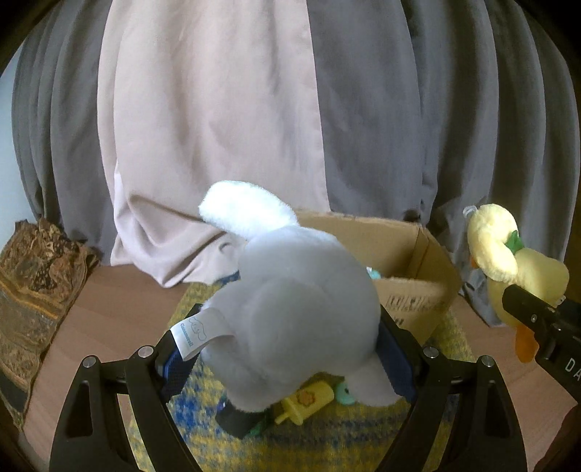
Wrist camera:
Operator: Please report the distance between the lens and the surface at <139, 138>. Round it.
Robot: 0.25 m
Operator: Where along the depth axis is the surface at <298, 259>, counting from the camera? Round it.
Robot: 0.09 m
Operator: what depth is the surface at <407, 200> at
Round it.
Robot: 0.36 m
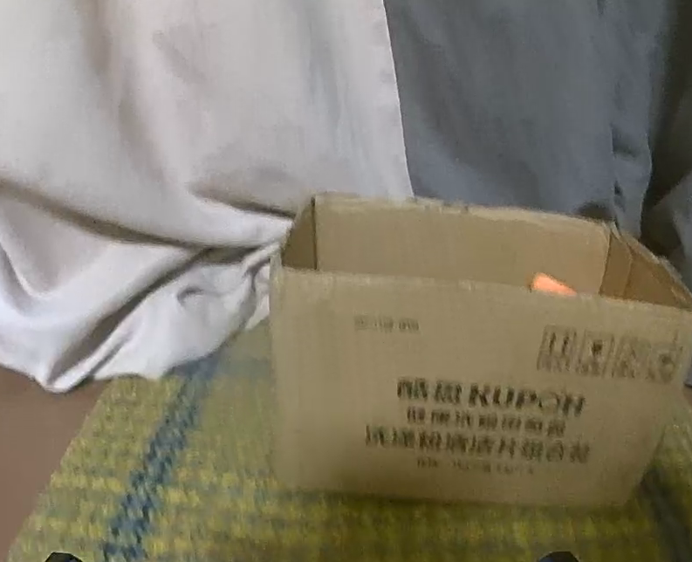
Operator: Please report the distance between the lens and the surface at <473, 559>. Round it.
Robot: 0.27 m
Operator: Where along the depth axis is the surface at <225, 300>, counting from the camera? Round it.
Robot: 0.50 m
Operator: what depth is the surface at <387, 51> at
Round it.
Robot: 0.46 m
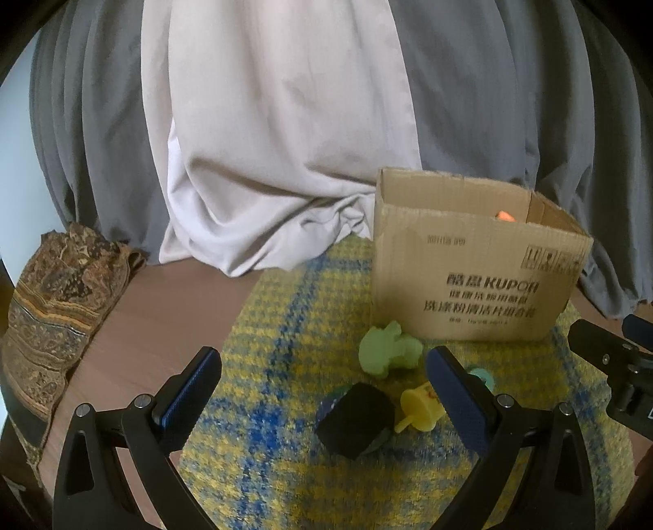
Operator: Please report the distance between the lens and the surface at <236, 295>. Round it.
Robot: 0.36 m
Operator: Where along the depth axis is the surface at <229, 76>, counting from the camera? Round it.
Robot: 0.22 m
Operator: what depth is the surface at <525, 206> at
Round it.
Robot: 0.26 m
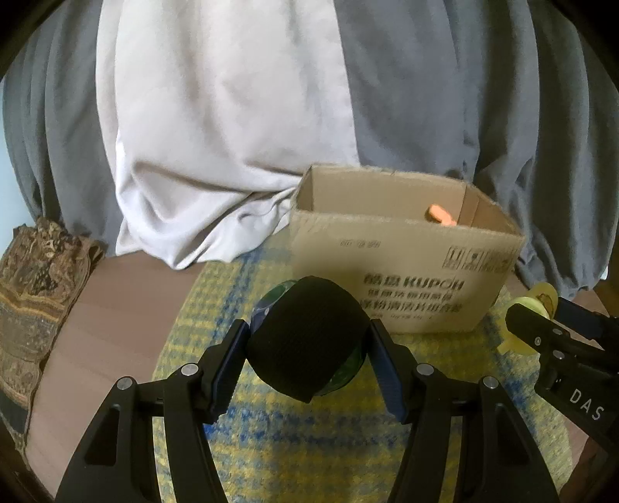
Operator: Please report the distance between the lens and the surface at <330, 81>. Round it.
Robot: 0.31 m
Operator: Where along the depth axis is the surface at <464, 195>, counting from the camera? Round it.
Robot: 0.28 m
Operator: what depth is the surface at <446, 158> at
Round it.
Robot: 0.31 m
